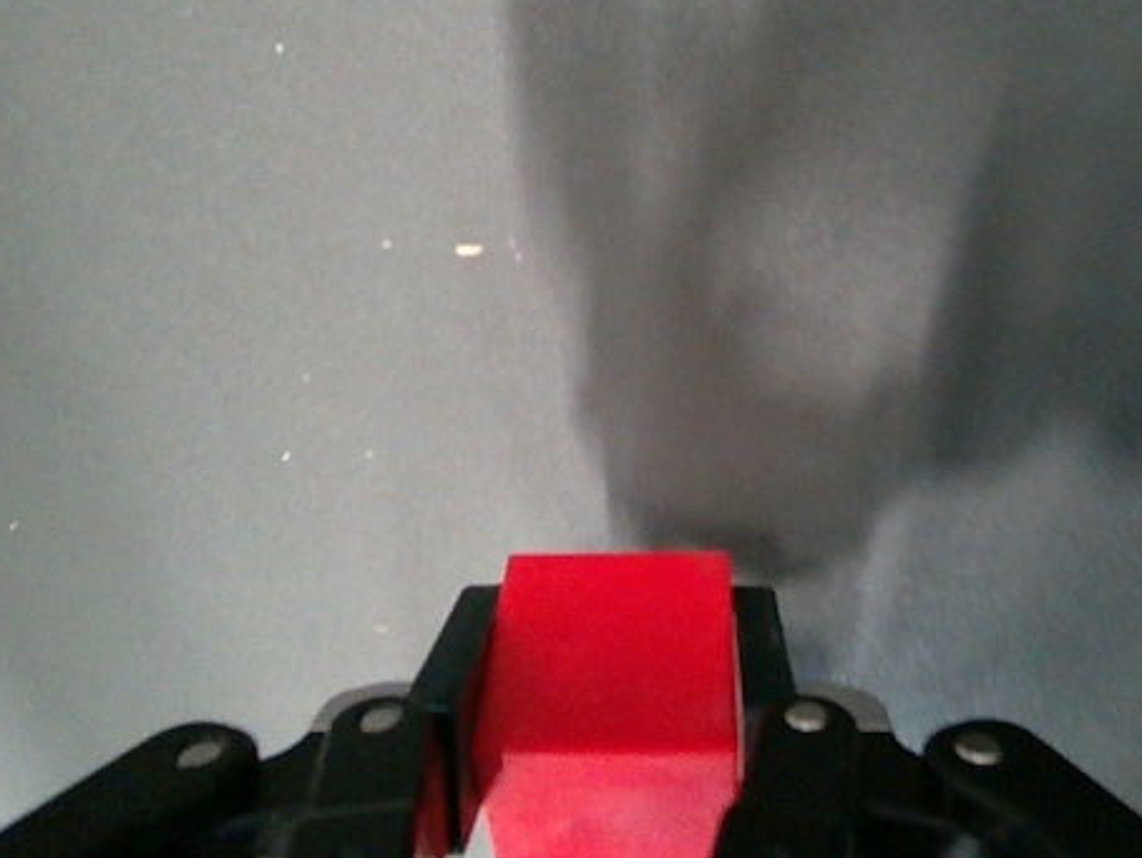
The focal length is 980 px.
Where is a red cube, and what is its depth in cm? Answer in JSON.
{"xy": [612, 715], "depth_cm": 12.5}
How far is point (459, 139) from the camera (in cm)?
14.0
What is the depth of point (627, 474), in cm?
16.7
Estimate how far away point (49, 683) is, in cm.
28.6
